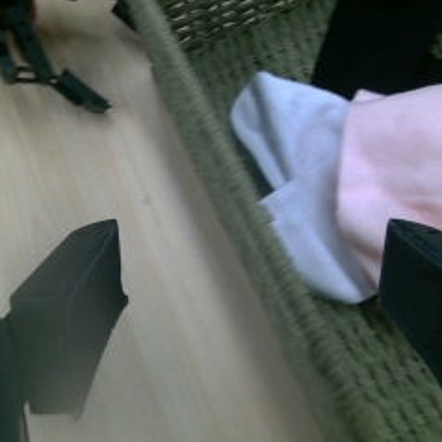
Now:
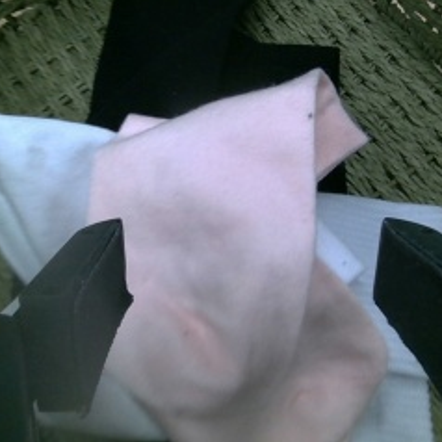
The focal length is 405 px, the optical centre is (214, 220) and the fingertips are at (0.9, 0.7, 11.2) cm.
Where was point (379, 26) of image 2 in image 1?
out of view
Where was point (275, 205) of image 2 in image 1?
out of view
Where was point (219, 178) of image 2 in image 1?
out of view
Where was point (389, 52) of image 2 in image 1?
out of view
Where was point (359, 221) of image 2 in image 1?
out of view
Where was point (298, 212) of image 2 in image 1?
out of view
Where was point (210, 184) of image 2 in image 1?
[436, 130]
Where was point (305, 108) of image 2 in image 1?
out of view
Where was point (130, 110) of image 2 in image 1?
[360, 86]
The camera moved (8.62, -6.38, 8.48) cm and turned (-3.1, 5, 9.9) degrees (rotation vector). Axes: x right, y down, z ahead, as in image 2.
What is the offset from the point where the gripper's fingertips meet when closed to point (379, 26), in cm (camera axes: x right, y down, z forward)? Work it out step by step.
Match in image 1: out of view, so can't triangulate
Estimated depth ~ 20.4 cm
Right of the camera = (x - centre x) * depth / focal length = (379 - 214) * 20.4 / 405 = 8.3 cm
Down from the camera = (y - centre y) * depth / focal length = (26 - 220) * 20.4 / 405 = -9.8 cm
From the fingertips = (right, down, depth) - fingertips = (8.3, -9.8, 20.4) - (0.9, 0.7, 11.2) = (7.4, -10.5, 9.2) cm
Between the fingers? no
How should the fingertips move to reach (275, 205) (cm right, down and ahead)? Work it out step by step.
Match in image 1: out of view, so can't triangulate
Estimated depth ~ 12.7 cm
Right of the camera = (x - centre x) * depth / focal length = (275 - 214) * 12.7 / 405 = 1.9 cm
Down from the camera = (y - centre y) * depth / focal length = (205 - 220) * 12.7 / 405 = -0.5 cm
From the fingertips = (right, down, depth) - fingertips = (1.9, -0.5, 12.7) - (0.9, 0.7, 11.2) = (1.0, -1.2, 1.5) cm
Between the fingers? no
